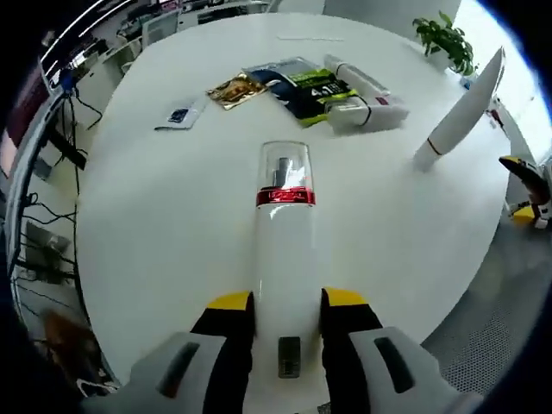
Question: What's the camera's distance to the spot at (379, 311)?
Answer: 0.117m, roughly.

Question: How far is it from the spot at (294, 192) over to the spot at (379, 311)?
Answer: About 0.122m.

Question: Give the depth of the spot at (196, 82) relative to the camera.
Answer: It's about 0.221m away.

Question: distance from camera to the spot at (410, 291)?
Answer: It's roughly 0.121m from the lens.

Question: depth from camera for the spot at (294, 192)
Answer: 0.108m or so.

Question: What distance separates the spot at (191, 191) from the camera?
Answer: Around 0.152m.

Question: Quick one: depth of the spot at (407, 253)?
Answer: The camera is 0.134m from the spot at (407, 253).

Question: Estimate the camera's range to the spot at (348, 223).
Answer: Maybe 0.144m.

